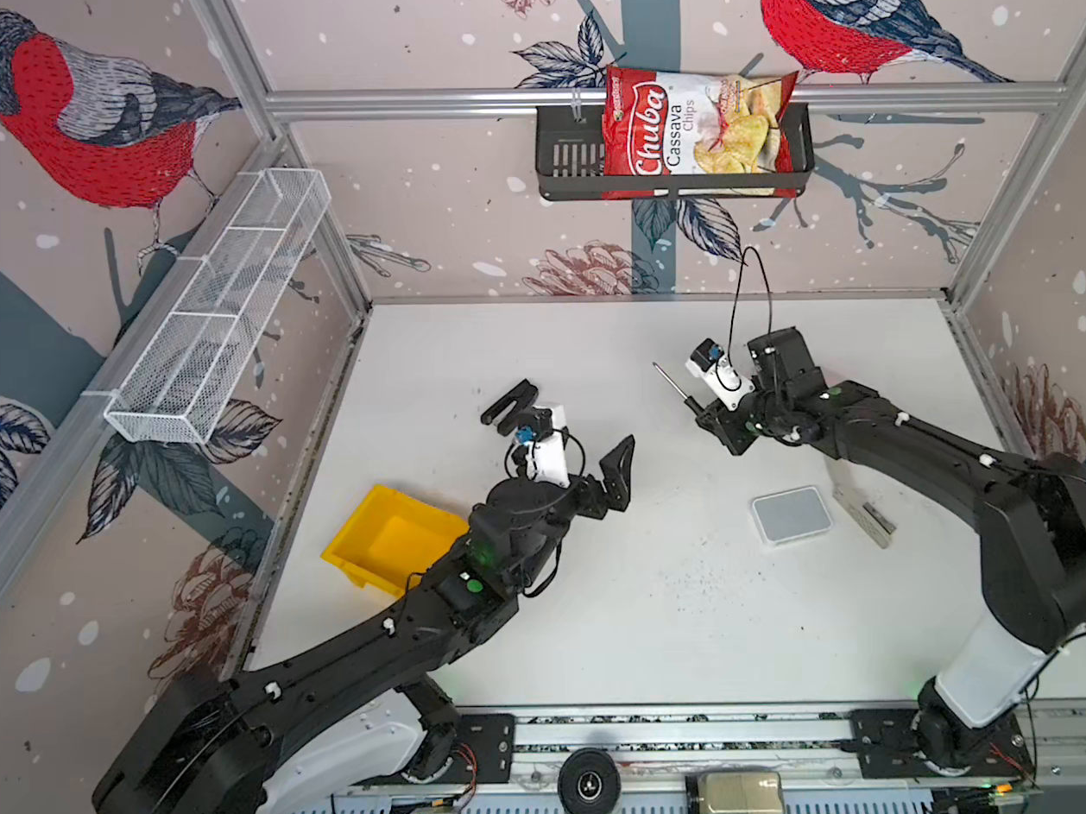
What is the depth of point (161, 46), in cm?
77.8
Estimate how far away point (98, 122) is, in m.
0.682
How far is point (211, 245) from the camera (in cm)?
80.1
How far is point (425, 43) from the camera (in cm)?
91.2
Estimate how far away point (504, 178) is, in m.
1.081
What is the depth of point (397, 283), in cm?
124.9
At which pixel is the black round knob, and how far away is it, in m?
(589, 779), 0.630 m
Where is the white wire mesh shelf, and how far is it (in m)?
(169, 388), 0.710 m
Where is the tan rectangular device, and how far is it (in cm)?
(745, 792), 68.6 cm
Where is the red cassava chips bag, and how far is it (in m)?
(657, 122), 0.890 m
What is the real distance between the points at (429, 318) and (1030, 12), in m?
1.094
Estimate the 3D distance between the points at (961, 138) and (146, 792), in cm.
123.9
